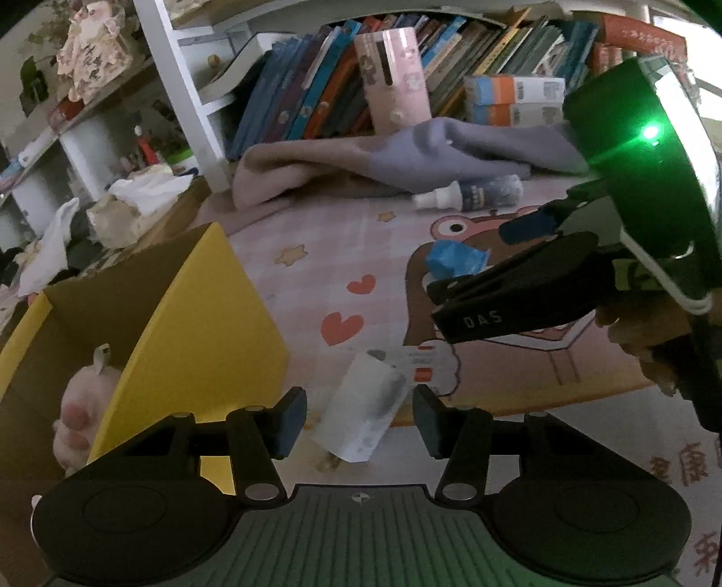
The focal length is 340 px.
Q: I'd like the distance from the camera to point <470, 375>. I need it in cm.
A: 20.4 cm
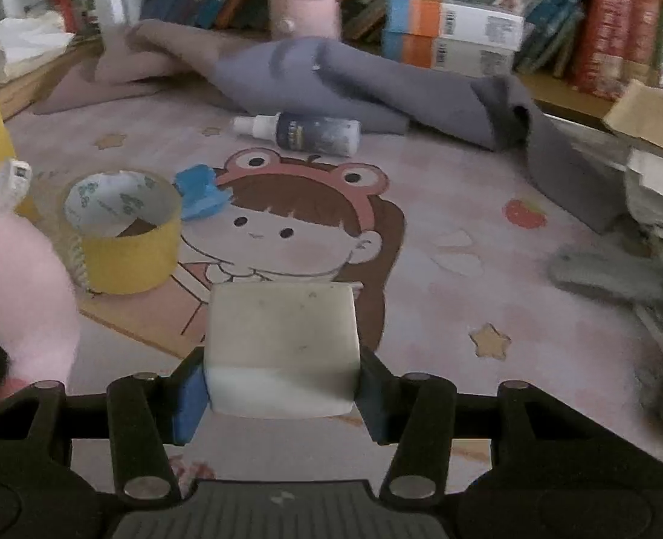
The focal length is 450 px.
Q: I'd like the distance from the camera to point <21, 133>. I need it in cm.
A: 44.2 cm
